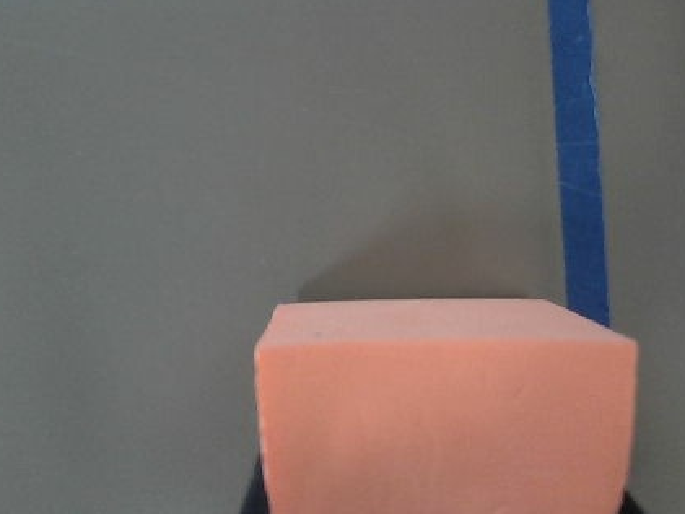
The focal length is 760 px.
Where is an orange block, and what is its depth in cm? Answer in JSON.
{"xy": [445, 438], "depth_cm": 12.0}
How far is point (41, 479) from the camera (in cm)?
19.2
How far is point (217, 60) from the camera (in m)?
0.181
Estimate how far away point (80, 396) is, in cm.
19.0
